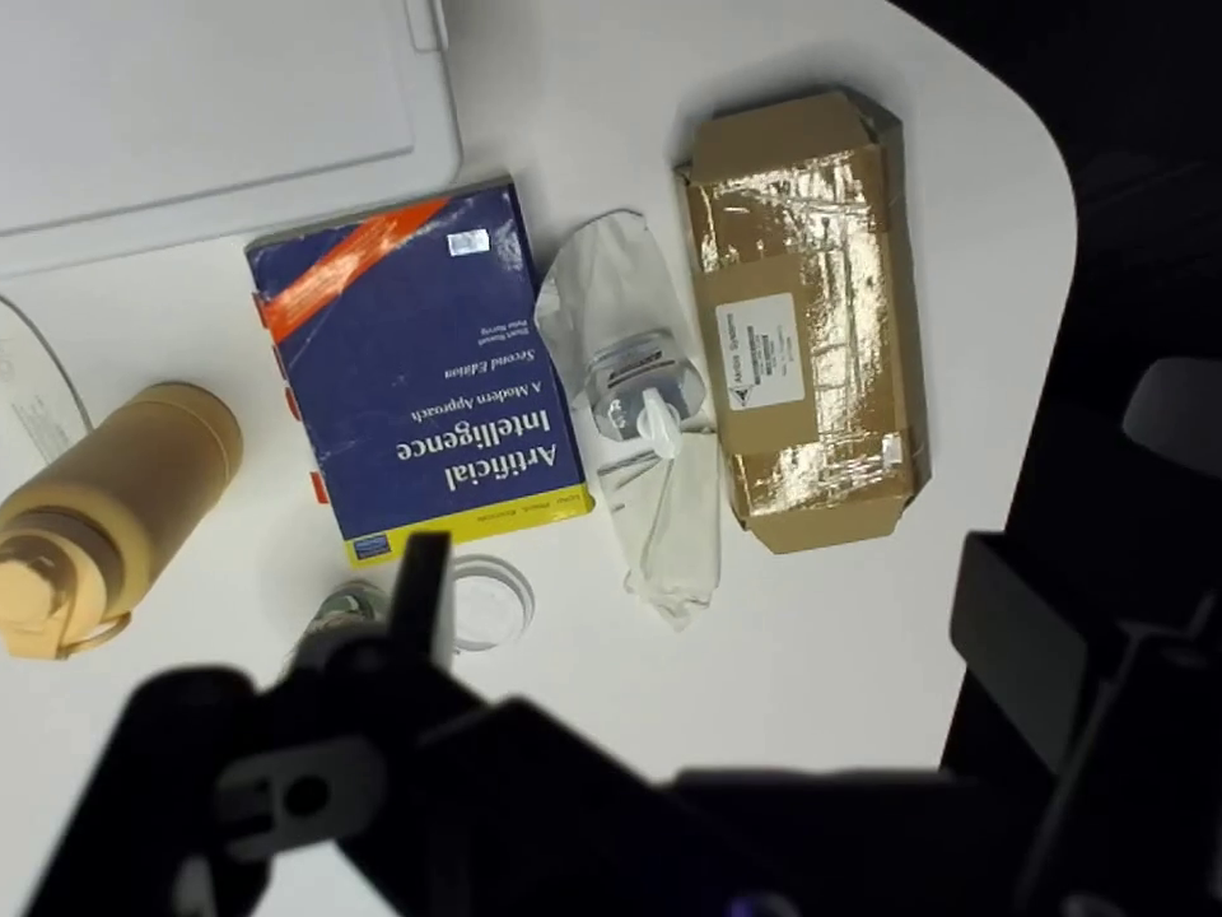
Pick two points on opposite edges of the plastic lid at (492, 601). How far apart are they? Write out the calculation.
Actual size ≈ 7.5 cm
Edge pixels: (491, 557), (494, 648)
Apparent size = √((494 − 491)² + (648 − 557)²) = 91 px
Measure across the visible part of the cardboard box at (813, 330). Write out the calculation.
Actual size ≈ 31.0 cm
Edge pixels: (782, 103), (843, 541)
Apparent size = √((843 − 782)² + (541 − 103)²) = 442 px
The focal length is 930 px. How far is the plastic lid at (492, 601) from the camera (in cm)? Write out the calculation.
Distance = focal length × actual size / apparent size = 930 × 7.5 / 91 = 76.6 cm
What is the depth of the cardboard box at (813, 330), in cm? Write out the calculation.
Distance = focal length × actual size / apparent size = 930 × 31.0 / 442 = 65.2 cm
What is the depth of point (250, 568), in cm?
74.6
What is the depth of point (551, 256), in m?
0.667
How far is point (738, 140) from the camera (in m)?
0.615
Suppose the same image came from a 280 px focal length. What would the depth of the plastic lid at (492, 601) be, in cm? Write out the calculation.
Distance = focal length × actual size / apparent size = 280 × 7.5 / 91 = 23.1 cm
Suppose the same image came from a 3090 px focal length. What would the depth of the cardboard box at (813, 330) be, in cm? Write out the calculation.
Distance = focal length × actual size / apparent size = 3090 × 31.0 / 442 = 216.7 cm
